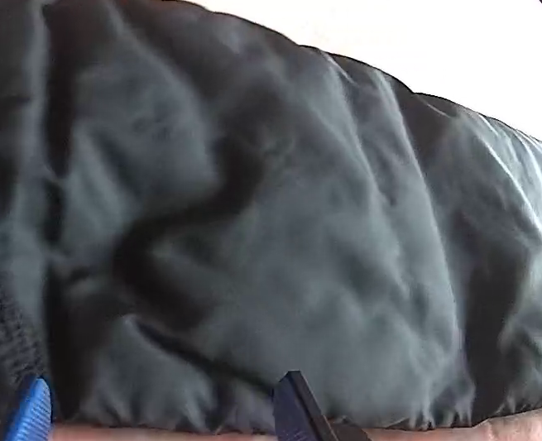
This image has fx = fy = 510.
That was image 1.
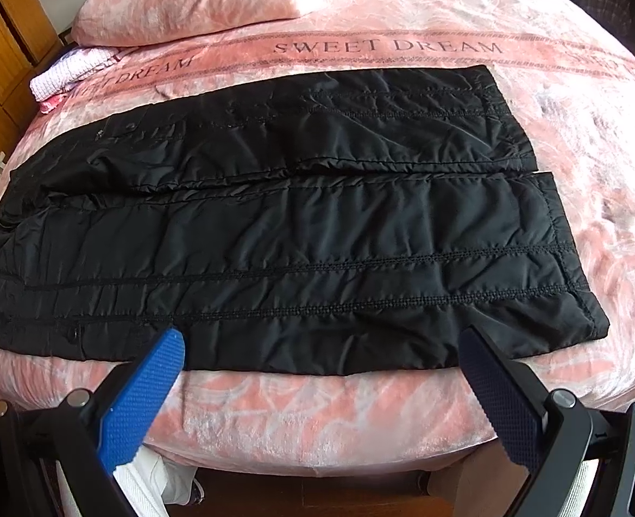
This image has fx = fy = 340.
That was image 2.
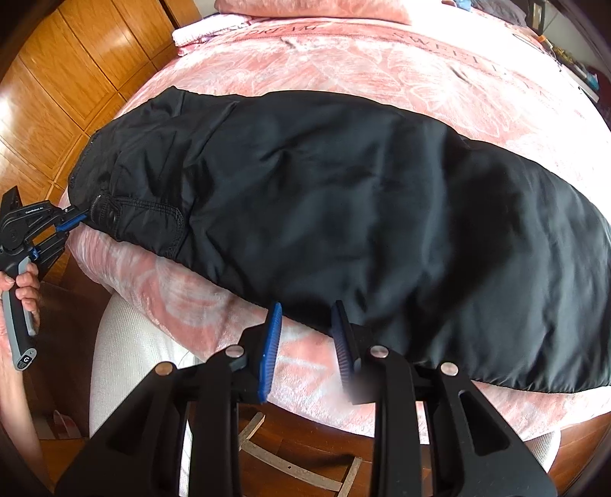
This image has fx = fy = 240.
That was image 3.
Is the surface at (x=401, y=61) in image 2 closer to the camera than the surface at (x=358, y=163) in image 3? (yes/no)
no
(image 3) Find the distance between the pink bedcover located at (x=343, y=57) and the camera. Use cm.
27
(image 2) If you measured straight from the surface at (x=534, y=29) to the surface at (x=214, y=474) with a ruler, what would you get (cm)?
123
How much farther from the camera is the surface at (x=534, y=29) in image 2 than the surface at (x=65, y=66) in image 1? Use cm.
31
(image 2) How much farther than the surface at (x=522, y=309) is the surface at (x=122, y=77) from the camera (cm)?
32
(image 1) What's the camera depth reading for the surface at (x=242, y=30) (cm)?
22
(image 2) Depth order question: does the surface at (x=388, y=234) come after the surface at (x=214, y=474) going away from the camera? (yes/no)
no
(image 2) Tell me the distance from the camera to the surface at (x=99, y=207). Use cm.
38
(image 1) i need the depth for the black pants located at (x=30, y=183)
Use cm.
15
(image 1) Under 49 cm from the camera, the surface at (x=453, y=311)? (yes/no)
yes
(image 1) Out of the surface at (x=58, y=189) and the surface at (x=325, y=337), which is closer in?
surface at (x=58, y=189)
